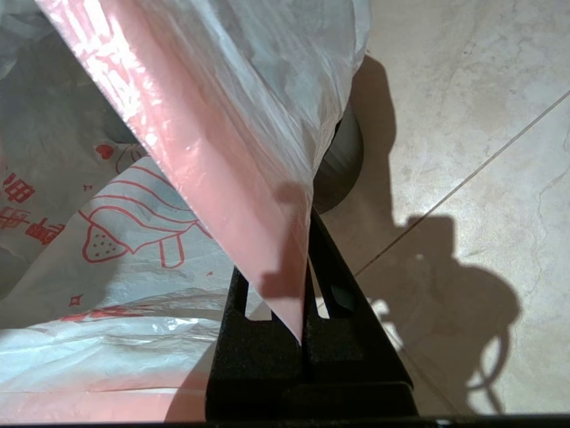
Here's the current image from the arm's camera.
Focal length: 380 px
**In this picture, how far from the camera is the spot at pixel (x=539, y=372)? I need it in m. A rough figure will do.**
0.48 metres.

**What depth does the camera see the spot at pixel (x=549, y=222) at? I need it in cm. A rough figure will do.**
49 centimetres.

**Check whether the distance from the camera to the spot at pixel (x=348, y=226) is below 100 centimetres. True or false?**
True.

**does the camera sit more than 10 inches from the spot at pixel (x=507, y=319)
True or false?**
True.

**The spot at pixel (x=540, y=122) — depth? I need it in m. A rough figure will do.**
0.50 metres.

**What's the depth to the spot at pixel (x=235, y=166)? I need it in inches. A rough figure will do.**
3 inches.

